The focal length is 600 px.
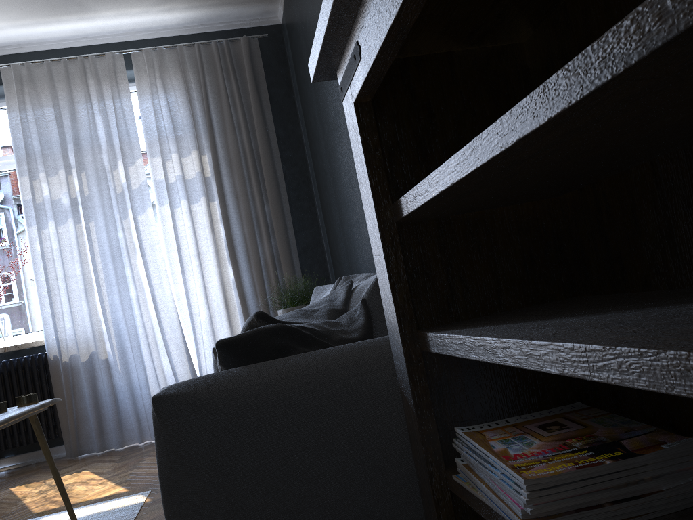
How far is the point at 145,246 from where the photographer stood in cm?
422

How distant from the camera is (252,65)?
14.7 ft

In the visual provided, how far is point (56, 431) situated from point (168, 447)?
3.53 meters

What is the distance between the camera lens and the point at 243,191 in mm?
4380

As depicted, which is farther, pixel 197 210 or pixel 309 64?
pixel 197 210

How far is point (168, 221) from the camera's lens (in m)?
4.32

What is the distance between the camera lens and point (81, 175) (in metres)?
4.21

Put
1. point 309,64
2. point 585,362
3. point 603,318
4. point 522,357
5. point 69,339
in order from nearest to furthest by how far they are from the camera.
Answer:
1. point 585,362
2. point 522,357
3. point 603,318
4. point 309,64
5. point 69,339

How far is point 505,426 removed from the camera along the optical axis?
37.6 inches

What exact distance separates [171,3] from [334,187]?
6.09ft

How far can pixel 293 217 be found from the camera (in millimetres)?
4648

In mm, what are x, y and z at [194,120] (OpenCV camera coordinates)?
(-1106, -1087, 4370)

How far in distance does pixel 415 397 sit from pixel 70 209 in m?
3.85

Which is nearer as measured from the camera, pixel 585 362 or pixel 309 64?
pixel 585 362

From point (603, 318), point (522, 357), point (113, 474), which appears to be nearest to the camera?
point (522, 357)

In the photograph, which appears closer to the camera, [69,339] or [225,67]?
[69,339]

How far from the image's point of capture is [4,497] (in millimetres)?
3264

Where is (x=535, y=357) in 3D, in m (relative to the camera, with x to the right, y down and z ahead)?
(0.20, 0.09, 0.63)

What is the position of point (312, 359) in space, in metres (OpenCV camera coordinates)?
(-0.07, 0.19, 1.23)

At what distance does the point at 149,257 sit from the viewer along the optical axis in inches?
166

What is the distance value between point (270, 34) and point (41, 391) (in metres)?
3.14

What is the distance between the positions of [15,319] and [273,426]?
407cm

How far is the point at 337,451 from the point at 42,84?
414 centimetres
